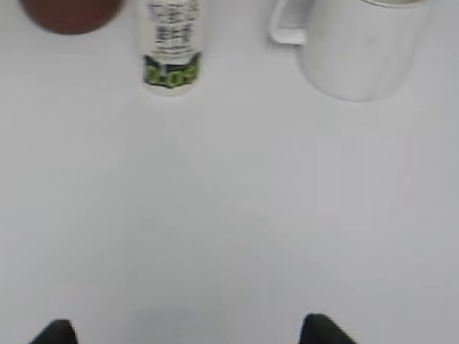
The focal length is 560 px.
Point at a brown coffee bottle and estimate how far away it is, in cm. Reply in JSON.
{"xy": [65, 14], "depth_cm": 43.7}
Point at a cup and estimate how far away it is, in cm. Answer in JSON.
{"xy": [358, 40], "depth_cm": 38.1}
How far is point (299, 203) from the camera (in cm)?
38.4
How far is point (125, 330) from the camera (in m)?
0.340
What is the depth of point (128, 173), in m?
0.394
